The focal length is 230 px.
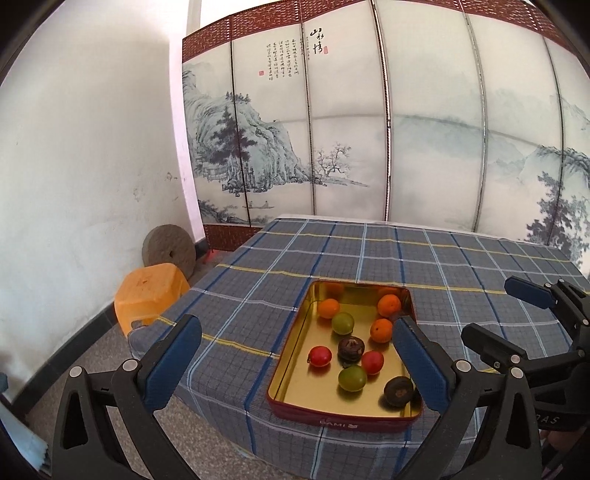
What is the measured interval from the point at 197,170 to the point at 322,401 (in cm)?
174.5

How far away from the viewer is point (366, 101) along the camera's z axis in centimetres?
87.7

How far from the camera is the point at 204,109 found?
129.8 centimetres

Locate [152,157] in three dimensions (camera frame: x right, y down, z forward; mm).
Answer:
(-1043, -667, 1309)

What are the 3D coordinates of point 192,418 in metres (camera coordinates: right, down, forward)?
(-0.432, 0.702, 0.675)

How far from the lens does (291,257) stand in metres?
0.578

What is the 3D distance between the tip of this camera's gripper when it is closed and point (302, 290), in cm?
32.5

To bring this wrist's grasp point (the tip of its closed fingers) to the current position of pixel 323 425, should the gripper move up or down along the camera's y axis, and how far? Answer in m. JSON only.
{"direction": "down", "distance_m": 0.168}

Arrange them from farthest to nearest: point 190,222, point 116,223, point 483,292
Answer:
point 190,222, point 116,223, point 483,292

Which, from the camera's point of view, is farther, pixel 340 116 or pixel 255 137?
pixel 255 137

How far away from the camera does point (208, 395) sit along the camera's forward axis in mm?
257

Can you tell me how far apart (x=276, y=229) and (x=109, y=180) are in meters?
1.214

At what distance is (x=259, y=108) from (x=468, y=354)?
1.496 m

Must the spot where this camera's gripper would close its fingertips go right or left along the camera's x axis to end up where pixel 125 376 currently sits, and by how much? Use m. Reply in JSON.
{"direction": "left", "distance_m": 0.059}

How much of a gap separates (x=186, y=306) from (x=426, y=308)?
472 mm

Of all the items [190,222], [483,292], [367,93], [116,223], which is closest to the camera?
[483,292]

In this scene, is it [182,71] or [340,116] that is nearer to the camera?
[340,116]

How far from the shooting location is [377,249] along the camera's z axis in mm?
583

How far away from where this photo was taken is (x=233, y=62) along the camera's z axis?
106.9cm

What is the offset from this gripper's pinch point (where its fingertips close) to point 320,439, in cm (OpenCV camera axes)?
(2.9, 18.7, 6.5)

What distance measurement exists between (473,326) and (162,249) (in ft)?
5.589

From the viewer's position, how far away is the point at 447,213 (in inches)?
36.35

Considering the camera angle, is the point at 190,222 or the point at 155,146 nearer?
the point at 155,146

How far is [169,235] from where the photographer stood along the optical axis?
1.493m

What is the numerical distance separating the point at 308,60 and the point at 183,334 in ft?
4.705

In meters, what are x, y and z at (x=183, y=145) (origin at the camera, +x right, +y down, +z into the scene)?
(-0.881, -0.817, 1.483)

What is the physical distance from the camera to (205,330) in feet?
1.184
